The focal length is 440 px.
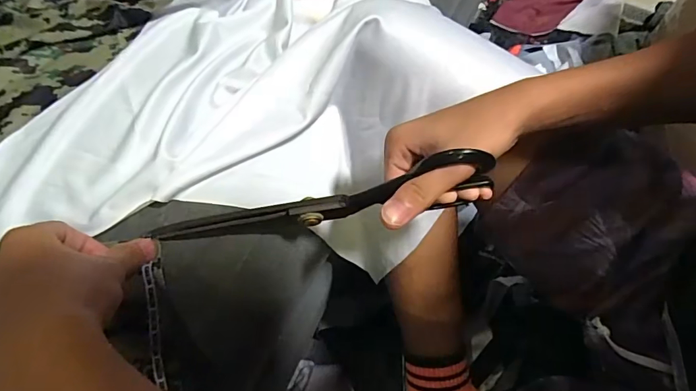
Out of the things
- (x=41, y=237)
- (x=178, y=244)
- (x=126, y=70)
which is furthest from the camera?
(x=126, y=70)

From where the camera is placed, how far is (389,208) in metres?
0.28

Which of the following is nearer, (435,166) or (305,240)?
(435,166)

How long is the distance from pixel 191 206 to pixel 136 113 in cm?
9.9

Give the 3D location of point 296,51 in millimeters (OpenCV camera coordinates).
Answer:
(-44, -125, 387)

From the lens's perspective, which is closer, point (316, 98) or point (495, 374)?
point (316, 98)

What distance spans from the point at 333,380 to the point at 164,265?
386mm

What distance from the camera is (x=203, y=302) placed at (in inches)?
12.24

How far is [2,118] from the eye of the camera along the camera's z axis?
36.9 centimetres

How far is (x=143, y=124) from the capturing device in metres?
0.35

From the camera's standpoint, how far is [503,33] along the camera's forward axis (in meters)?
0.95

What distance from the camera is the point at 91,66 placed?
40.3 centimetres

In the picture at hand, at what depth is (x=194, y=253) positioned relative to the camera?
318mm

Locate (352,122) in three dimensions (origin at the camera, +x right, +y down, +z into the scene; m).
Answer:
(0.005, -0.066, 0.401)

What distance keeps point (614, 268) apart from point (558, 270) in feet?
0.18

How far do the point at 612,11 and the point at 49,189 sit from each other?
109.9cm

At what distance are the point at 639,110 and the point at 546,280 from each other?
188mm

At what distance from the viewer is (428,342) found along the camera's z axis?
0.46 meters

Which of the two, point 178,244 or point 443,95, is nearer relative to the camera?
point 178,244

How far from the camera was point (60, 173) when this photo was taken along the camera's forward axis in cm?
34.3

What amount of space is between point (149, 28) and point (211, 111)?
125 mm

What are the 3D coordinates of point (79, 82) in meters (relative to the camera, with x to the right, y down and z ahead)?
(-0.227, -0.096, 0.387)

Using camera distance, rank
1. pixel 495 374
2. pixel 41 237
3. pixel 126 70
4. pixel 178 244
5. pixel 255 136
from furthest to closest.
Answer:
pixel 495 374, pixel 126 70, pixel 255 136, pixel 178 244, pixel 41 237
